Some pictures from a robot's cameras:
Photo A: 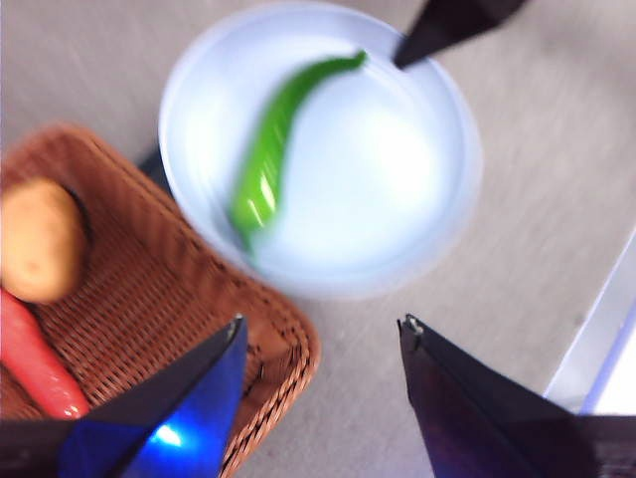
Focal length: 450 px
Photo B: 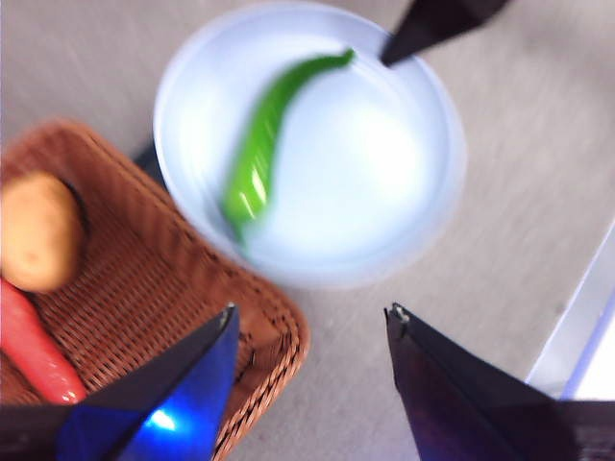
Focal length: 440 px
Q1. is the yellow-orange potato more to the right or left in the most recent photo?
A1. left

